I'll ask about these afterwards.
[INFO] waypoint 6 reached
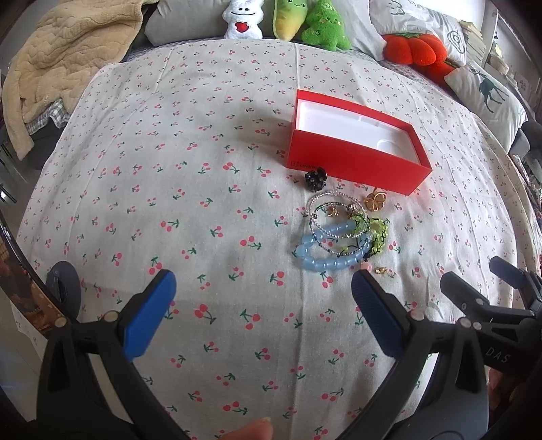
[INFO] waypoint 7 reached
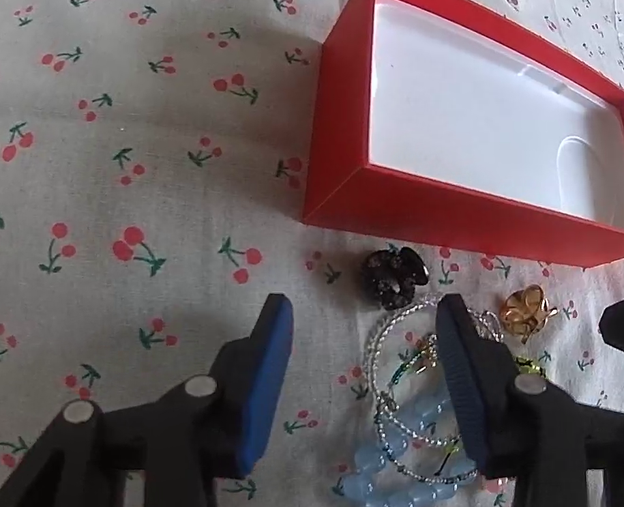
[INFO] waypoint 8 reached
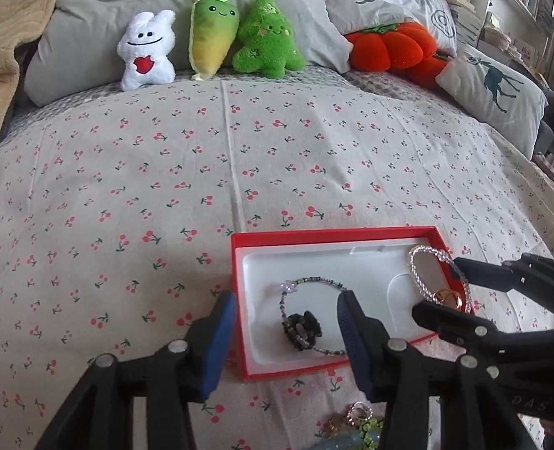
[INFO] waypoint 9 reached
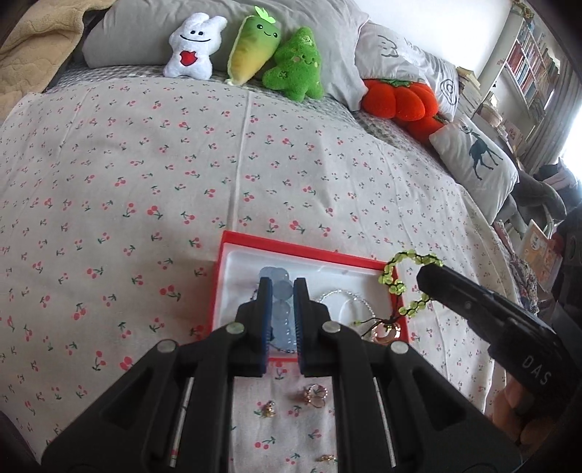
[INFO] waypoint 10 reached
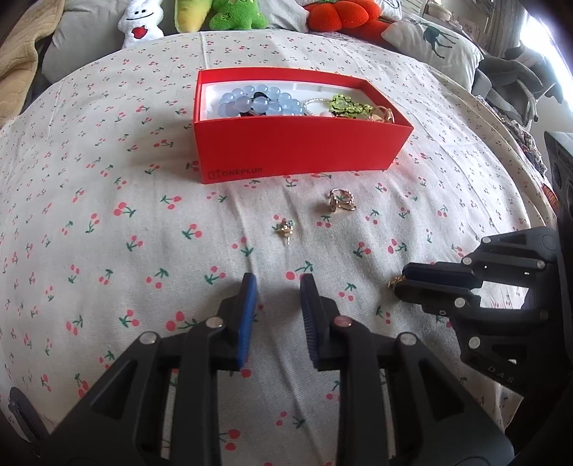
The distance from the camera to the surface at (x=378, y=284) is one hundred thirty millimetres.
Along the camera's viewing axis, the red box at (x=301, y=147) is one hundred fifty millimetres out.
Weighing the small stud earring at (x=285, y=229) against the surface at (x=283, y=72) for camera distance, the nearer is the small stud earring at (x=285, y=229).
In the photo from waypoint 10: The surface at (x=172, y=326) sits one hundred two millimetres from the camera.
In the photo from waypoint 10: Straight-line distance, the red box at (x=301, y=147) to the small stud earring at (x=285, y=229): sixty millimetres.
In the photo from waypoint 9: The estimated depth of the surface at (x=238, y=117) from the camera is three hundred five millimetres.
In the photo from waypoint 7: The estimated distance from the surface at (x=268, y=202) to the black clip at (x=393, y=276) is fifty-three millimetres.
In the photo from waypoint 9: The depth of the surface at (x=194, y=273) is one hundred eighty-seven millimetres.
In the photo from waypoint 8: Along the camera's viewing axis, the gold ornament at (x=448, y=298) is one hundred fifty-eight millimetres out.
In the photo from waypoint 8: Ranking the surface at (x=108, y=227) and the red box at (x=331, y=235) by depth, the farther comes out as the surface at (x=108, y=227).
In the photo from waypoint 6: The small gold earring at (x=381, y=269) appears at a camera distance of one hundred seventy-six millimetres.
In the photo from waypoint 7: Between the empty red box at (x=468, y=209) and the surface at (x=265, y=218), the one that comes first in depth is the empty red box at (x=468, y=209).
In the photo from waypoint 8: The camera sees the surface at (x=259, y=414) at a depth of one hundred thirty-seven millimetres.
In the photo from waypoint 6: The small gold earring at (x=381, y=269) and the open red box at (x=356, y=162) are one hundred fifteen millimetres apart.
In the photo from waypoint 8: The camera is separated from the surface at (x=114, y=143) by two hundred sixty-four millimetres.
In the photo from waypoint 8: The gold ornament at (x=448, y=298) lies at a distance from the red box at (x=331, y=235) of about one hundred six millimetres.
